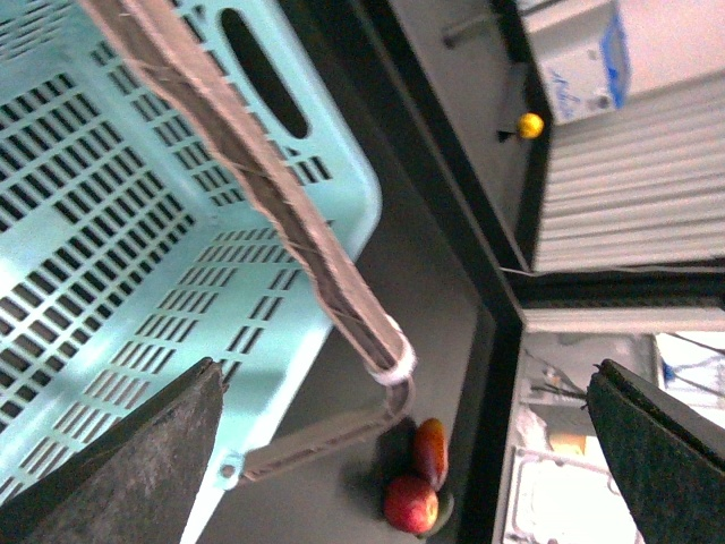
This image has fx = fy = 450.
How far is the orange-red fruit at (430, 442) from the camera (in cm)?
69.5
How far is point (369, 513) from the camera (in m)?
0.64
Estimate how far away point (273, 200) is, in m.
0.16
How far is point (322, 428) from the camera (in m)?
0.24
